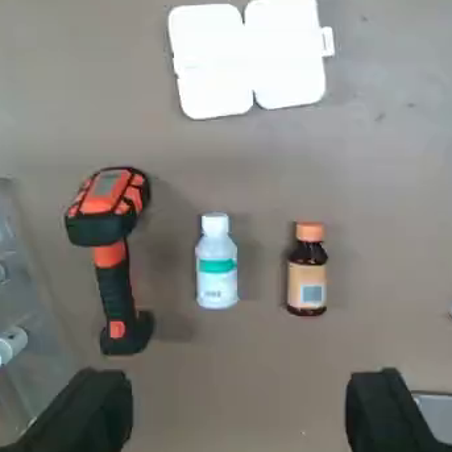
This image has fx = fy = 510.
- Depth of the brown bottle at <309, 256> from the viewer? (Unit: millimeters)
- About 544 mm
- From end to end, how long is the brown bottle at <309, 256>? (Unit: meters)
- About 0.100 m
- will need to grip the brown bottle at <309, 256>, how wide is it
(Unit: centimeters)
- About 4.0 cm
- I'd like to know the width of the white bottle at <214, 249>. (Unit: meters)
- About 0.042 m
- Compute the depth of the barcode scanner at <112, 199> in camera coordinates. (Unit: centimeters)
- About 49.1 cm
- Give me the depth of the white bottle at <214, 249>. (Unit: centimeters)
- About 54.2 cm
